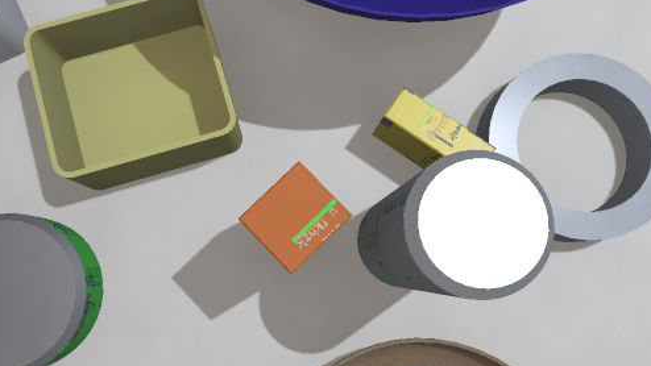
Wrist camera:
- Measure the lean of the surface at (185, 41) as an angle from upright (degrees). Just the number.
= 90
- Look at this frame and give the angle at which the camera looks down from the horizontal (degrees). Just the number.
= 80
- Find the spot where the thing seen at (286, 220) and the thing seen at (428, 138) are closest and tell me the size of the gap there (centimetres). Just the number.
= 5.8
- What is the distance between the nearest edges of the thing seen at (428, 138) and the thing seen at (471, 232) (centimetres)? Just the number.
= 1.7
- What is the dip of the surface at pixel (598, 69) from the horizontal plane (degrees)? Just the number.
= 0
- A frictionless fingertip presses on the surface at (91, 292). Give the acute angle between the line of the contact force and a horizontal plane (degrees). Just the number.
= 1
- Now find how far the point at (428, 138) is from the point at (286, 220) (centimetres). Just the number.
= 10.6
